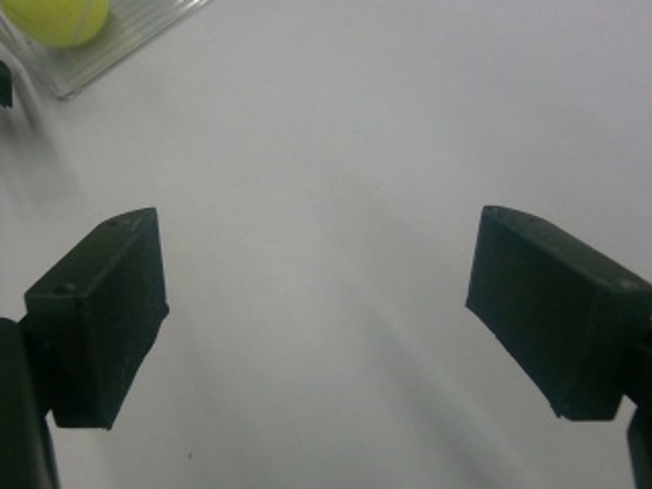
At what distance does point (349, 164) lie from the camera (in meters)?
0.214

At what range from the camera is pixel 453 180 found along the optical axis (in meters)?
0.200

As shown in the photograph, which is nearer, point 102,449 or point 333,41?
point 102,449

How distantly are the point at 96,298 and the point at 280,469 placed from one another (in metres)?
0.120

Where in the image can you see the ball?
(58, 17)

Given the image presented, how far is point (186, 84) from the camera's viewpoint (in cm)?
26.0

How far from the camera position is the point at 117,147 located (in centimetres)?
24.9

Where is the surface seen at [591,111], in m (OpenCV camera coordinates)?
(0.115, -0.058, 0.202)

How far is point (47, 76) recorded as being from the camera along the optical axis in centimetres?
28.2

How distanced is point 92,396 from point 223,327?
12.0 cm

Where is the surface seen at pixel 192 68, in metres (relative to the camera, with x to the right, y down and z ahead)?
(-0.082, -0.108, 0.265)

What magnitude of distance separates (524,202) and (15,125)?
30.8 centimetres

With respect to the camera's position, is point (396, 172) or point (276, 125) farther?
point (276, 125)

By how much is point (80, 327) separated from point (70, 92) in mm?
270

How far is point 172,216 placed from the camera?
22.0cm

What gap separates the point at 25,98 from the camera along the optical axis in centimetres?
28.6

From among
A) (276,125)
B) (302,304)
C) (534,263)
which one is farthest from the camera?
(276,125)

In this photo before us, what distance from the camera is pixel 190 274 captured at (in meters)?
0.203
